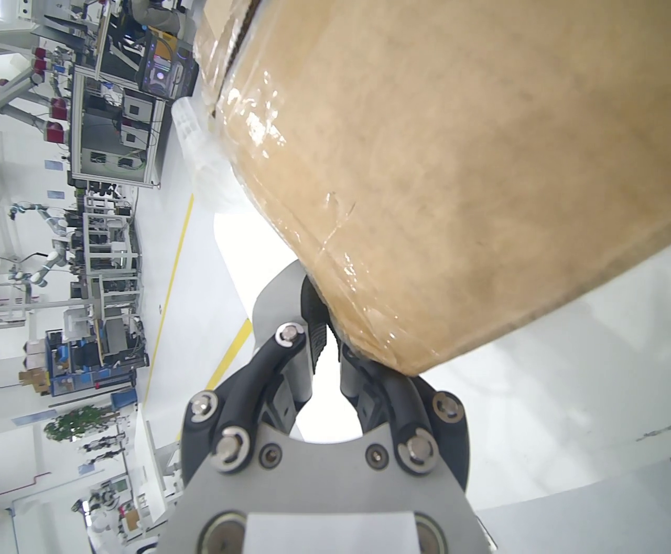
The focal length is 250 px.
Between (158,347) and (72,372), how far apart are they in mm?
2355

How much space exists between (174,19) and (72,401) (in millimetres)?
6144

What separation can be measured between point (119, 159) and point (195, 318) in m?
2.008

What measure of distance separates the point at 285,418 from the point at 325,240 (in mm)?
64

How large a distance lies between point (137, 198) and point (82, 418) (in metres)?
4.388

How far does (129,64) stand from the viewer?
80.35 inches

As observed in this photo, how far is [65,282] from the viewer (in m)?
4.008

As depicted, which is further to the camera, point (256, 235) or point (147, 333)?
point (147, 333)

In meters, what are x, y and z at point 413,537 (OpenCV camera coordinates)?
(0.018, 0.052, 0.047)

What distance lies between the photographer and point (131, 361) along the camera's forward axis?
4.089 m

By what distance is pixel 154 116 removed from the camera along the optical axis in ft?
8.261

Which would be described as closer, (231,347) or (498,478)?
(498,478)

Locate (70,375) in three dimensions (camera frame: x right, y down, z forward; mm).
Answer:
(-4624, 1723, 4200)

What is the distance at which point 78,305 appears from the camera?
4044mm

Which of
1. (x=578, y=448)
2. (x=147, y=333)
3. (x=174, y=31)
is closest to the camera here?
(x=578, y=448)

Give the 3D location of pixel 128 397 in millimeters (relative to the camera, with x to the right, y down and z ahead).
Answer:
(-3957, 2349, 4796)

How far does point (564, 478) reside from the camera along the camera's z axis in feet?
0.528

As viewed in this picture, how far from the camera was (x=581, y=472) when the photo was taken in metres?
0.154

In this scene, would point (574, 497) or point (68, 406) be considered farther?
point (68, 406)

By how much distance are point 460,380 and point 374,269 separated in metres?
0.192

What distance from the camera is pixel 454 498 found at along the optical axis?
53mm

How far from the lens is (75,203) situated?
13.015ft

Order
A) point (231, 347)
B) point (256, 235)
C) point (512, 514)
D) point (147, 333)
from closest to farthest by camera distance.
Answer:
point (512, 514) < point (256, 235) < point (231, 347) < point (147, 333)
